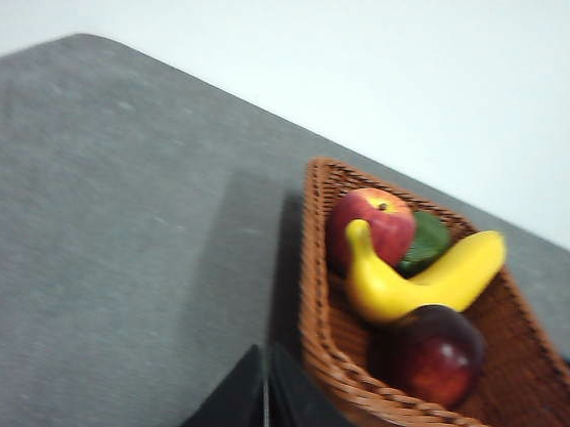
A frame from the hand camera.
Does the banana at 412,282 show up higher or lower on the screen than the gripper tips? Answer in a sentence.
In the picture, the banana at 412,282 appears higher than the gripper tips.
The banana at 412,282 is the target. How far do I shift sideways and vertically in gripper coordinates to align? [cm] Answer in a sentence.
Aligning the claw with the banana at 412,282 in the gripper's own frame takes 11.0 centimeters right and 7.7 centimeters down.
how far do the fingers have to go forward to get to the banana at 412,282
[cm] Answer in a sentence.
Depth-wise, along the approach, the banana at 412,282 lies in front of the fingers by 21.5 centimeters.
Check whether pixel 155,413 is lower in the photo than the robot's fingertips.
Yes.
